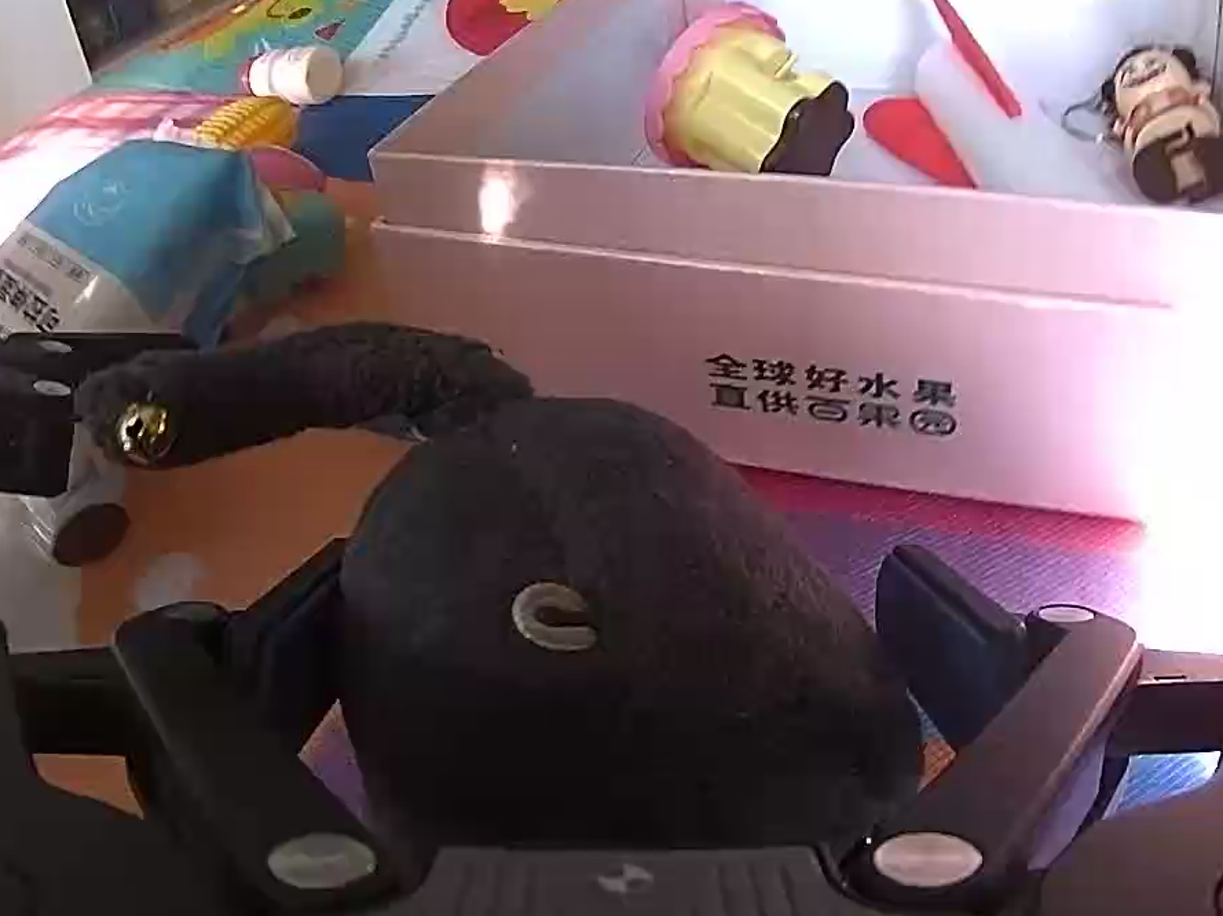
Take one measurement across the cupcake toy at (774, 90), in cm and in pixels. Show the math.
Real size ≈ 5.5 cm
Edges: (655, 82), (847, 96)
Size in the image = √((847 − 655)² + (96 − 82)²) = 193 px
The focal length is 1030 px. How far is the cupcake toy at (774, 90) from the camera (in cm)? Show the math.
Distance = focal length × real size / size in the image = 1030 × 5.5 / 193 = 29.4 cm
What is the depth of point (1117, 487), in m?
0.18
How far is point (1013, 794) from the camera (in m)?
0.06
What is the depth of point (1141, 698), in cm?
7.8
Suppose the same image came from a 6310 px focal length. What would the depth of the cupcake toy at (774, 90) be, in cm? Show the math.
Distance = focal length × real size / size in the image = 6310 × 5.5 / 193 = 179.8 cm
